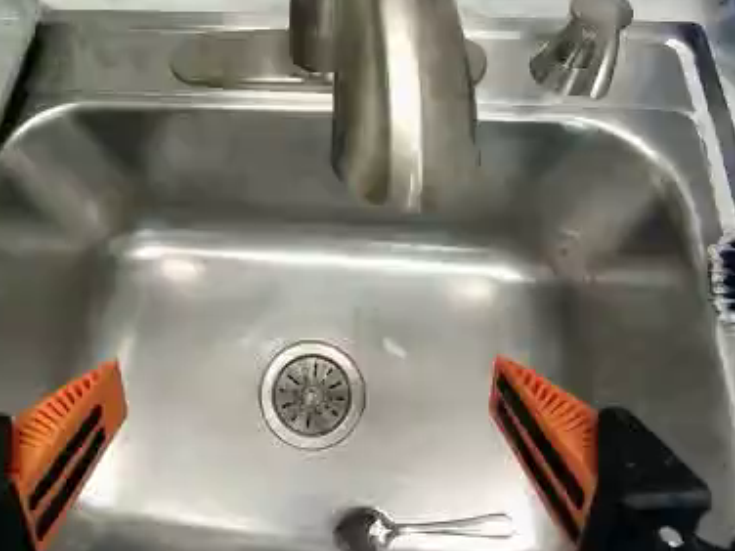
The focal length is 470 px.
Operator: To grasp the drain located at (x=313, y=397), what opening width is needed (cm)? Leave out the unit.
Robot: 11
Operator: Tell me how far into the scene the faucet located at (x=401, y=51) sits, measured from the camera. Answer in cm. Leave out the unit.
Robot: 14
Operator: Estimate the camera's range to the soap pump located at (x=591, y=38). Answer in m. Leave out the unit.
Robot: 0.32
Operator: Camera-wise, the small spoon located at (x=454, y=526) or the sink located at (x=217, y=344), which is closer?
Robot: small spoon
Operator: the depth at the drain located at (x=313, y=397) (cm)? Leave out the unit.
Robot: 51
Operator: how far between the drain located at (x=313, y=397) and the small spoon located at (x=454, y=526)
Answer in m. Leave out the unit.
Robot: 0.18
